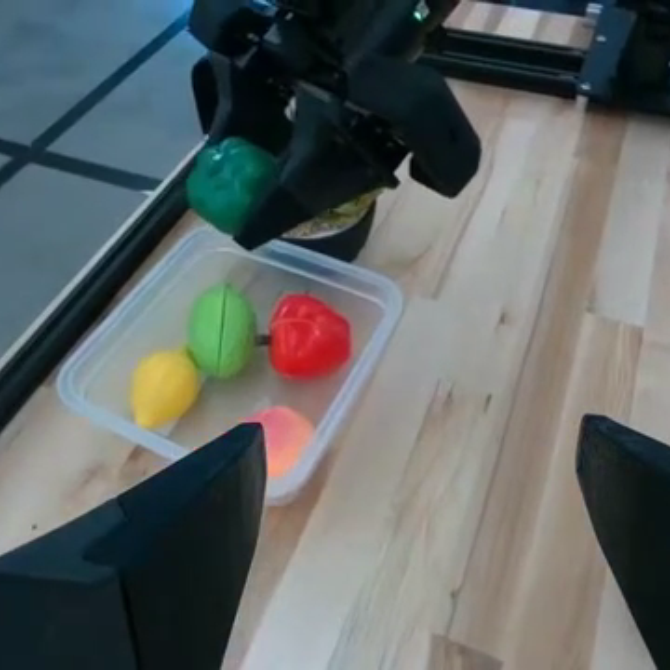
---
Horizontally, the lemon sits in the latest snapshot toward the left.
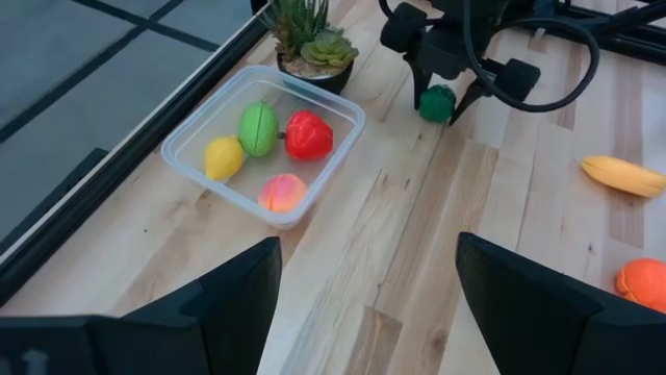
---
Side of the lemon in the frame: left.
